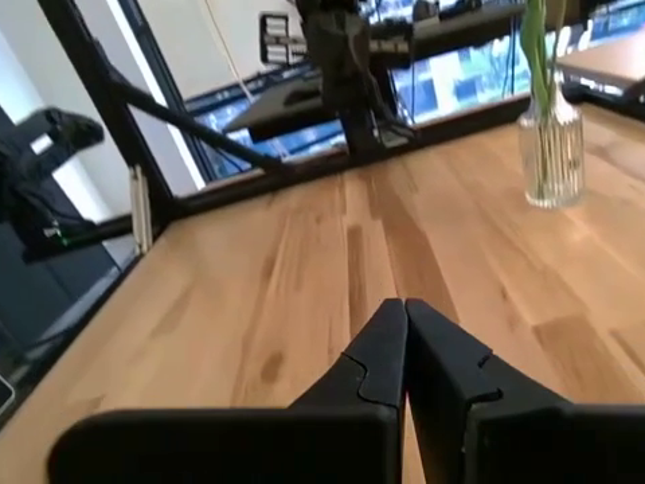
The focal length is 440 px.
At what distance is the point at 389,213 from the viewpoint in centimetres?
54.3

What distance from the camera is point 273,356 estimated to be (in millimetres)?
365

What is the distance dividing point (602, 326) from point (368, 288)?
0.648ft

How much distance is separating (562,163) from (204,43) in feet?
9.843

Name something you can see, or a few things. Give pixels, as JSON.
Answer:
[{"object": "clear vase", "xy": [551, 159]}]

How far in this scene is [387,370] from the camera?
0.224 feet

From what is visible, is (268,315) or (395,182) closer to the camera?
(268,315)

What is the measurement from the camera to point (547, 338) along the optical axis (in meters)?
0.281

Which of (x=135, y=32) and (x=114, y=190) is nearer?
(x=135, y=32)

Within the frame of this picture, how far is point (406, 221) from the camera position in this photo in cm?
50.8

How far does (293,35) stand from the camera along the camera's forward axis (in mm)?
514

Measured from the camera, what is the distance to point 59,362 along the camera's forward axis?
0.479 m

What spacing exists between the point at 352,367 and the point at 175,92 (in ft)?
10.861

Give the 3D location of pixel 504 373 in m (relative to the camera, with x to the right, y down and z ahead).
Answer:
(0.028, 0.020, 0.065)

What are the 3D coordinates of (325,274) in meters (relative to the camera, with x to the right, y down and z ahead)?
(0.005, 0.034, 0.457)

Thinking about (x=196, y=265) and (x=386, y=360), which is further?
(x=196, y=265)

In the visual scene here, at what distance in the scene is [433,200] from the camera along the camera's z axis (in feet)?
1.750

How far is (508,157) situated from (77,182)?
132.30 inches
